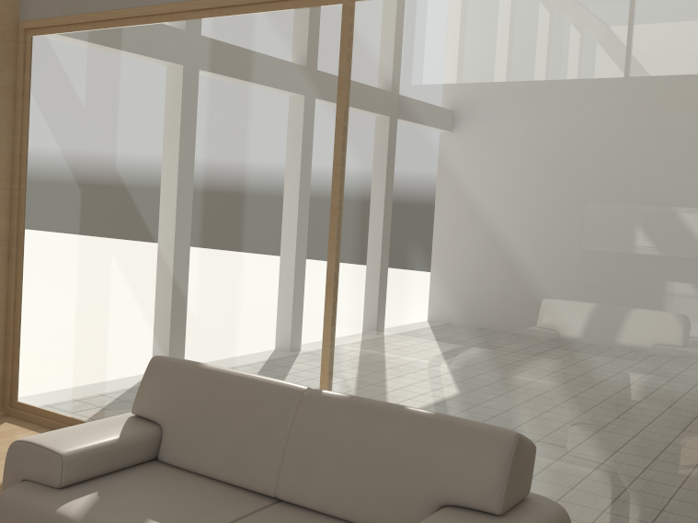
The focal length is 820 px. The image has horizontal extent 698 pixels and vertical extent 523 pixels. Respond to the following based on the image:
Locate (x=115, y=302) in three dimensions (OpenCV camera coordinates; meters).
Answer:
(-1.45, 0.26, 5.04)

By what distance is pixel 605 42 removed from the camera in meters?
3.39

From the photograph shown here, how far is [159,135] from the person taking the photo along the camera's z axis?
480 centimetres

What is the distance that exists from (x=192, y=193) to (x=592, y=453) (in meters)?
2.56

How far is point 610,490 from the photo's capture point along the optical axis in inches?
135

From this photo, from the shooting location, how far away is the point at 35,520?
2986mm

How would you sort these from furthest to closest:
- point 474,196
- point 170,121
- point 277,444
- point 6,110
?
point 6,110 → point 170,121 → point 474,196 → point 277,444

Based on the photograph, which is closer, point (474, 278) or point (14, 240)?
point (474, 278)

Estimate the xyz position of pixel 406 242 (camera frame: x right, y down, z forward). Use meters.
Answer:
(0.28, -0.09, 3.91)

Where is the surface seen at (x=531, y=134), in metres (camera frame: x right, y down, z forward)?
(0.79, -0.55, 3.57)

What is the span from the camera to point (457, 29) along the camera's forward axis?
3.74 meters

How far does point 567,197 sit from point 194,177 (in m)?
2.17

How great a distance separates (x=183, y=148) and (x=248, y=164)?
500 mm

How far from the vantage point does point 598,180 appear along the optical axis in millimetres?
3419

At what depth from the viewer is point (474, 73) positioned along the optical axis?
12.1ft

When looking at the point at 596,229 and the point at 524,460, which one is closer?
the point at 524,460

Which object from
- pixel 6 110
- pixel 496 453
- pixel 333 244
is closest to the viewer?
pixel 496 453

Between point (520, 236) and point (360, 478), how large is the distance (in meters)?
1.30

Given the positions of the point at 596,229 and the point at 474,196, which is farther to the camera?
the point at 474,196

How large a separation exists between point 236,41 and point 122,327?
1.88m

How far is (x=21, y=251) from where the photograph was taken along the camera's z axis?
5.52 metres

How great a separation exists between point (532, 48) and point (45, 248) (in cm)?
347

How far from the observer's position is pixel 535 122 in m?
3.55
